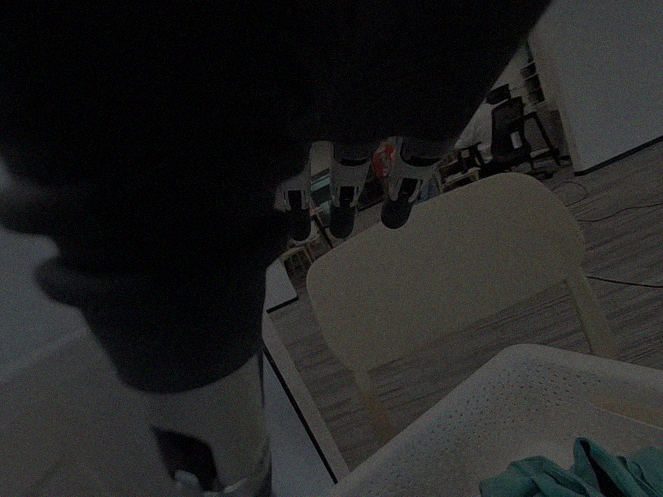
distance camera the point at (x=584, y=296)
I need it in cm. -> roughly 48.4 centimetres
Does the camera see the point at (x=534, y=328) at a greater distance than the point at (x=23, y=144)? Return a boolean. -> true
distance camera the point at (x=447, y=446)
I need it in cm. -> roughly 33.6 centimetres
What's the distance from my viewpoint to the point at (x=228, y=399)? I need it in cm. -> roughly 9.2 centimetres
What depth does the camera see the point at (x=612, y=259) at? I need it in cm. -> roughly 135.9 centimetres
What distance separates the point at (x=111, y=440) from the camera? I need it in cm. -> roughly 27.4 centimetres
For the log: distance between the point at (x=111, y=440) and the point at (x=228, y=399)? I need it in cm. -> roughly 26.9 centimetres
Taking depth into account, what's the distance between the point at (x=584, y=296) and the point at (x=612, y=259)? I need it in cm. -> roughly 123.1 centimetres
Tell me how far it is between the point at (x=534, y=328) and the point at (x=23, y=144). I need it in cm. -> roughly 147.3 centimetres
